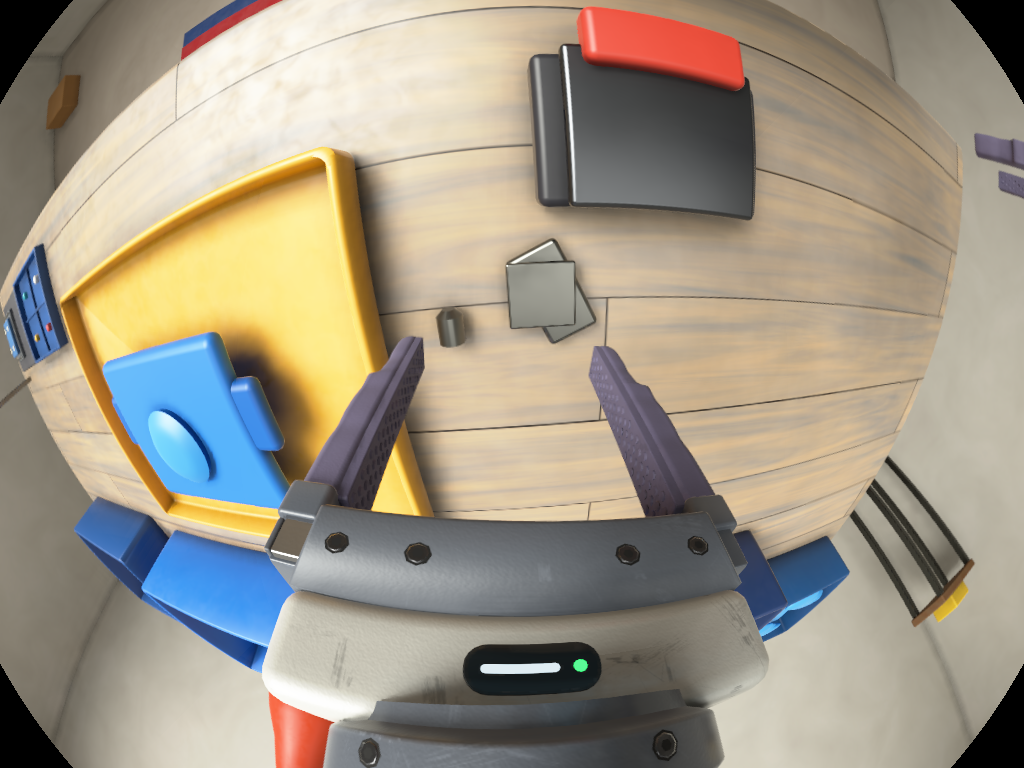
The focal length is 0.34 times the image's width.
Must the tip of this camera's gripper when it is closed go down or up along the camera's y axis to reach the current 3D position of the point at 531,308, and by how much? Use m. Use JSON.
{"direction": "up", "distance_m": 0.053}

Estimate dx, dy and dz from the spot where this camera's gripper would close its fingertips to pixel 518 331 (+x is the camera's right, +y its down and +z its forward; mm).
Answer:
(8, -36, 160)

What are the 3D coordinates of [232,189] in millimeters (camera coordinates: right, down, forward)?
(-241, -167, 202)

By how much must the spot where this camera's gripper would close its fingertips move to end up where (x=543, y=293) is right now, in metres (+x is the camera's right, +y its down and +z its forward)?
(0.029, -0.065, 0.127)

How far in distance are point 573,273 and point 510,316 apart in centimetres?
6.7

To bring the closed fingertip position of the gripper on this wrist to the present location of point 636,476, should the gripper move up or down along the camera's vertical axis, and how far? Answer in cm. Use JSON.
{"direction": "down", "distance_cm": 4.3}

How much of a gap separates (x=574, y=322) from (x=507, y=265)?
7.9 centimetres

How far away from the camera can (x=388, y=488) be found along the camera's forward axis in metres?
0.423

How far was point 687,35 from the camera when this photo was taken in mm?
138

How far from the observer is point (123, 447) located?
35.5 cm

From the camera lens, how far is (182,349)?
9.63 inches

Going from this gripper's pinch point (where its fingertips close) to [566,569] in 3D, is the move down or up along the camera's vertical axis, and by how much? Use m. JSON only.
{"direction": "down", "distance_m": 0.044}

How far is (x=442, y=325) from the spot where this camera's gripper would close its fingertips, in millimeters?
149

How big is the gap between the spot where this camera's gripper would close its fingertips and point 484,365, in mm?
179

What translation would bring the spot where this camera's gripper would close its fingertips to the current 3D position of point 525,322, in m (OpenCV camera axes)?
(0.014, -0.041, 0.140)

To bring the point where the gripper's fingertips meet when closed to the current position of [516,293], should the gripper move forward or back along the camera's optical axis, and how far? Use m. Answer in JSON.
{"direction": "forward", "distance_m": 0.127}

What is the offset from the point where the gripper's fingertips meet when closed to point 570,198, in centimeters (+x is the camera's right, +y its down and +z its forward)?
(4.3, -11.7, 5.3)

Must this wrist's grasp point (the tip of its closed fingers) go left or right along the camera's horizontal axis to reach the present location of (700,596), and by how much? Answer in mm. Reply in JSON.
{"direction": "right", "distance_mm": 35}

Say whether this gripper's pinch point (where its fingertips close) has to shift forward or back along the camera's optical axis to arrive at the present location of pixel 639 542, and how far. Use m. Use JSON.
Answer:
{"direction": "back", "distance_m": 0.110}

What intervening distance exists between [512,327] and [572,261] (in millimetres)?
79
